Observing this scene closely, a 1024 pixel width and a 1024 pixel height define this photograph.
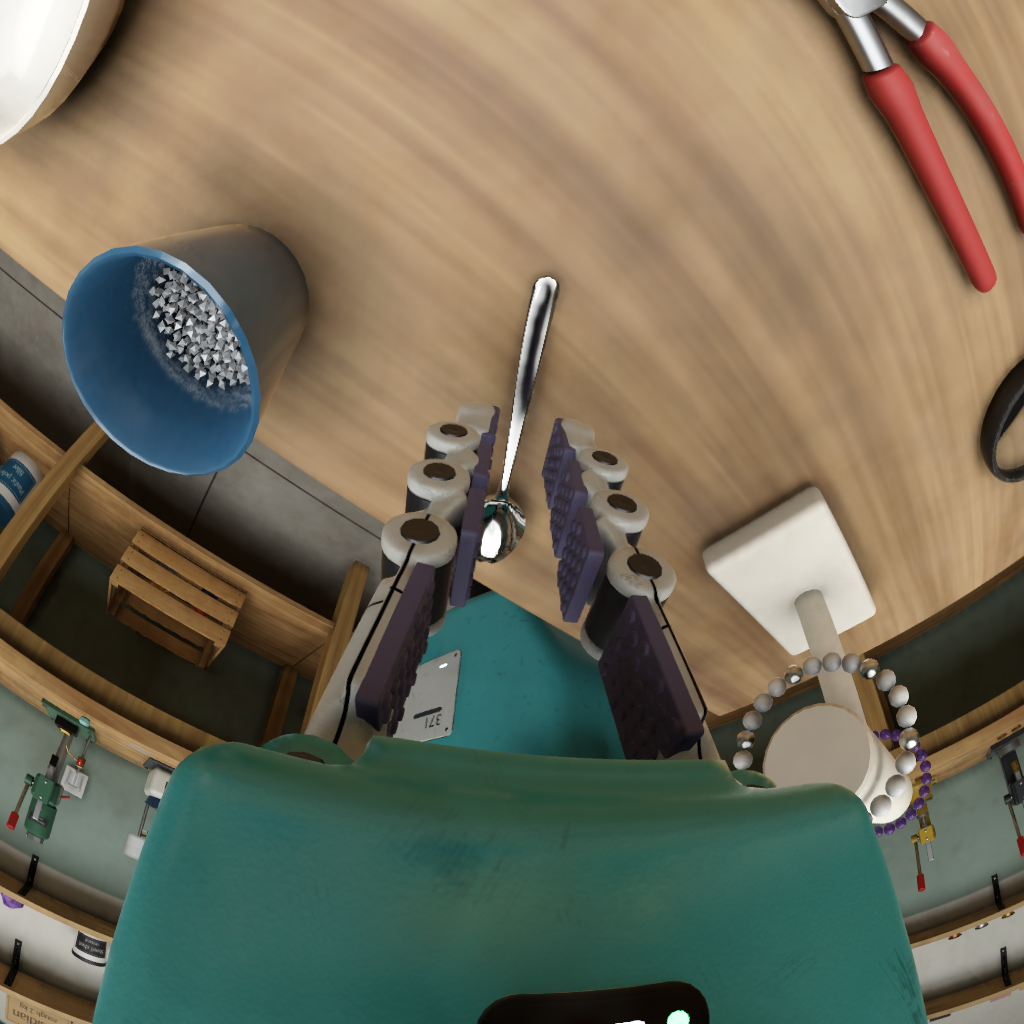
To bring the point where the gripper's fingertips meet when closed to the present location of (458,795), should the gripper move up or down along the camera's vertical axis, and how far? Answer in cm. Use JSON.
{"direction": "down", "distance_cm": 4.1}

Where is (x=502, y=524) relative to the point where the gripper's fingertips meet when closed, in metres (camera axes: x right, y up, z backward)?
(-0.008, -0.020, -0.082)

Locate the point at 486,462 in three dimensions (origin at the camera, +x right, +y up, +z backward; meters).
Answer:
(-0.007, 0.013, -0.124)

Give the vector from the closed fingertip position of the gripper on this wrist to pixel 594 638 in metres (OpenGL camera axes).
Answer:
(0.015, -0.042, 0.046)

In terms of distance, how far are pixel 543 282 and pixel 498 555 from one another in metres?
0.133

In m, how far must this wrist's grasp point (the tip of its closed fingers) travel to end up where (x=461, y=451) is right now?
0.027

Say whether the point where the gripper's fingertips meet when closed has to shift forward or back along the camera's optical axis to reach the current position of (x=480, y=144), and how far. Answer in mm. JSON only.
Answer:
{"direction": "back", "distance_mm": 29}

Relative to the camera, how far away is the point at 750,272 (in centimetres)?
14.2

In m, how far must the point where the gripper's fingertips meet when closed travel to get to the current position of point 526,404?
0.040

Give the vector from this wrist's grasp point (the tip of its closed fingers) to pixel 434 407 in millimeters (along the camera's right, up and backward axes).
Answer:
(-34, 28, -41)

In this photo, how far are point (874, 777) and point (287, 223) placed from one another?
0.866 ft

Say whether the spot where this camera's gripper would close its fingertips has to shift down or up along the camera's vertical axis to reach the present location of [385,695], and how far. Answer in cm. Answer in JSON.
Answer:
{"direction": "down", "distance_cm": 4.0}

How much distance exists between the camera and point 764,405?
0.179m

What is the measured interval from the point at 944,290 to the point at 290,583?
2.006 metres

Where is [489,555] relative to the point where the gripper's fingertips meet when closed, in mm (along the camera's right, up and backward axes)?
(-14, -35, -91)

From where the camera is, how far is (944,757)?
82.0 cm

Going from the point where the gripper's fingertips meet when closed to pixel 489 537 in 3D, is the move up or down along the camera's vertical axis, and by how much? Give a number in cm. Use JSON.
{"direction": "down", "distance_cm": 2.6}

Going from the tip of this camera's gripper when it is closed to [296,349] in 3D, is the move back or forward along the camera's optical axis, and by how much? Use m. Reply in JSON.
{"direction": "forward", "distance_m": 0.023}

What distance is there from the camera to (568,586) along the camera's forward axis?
0.112 m

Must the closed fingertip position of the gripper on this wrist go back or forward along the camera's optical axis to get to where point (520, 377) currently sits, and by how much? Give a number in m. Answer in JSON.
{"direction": "forward", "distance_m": 0.024}
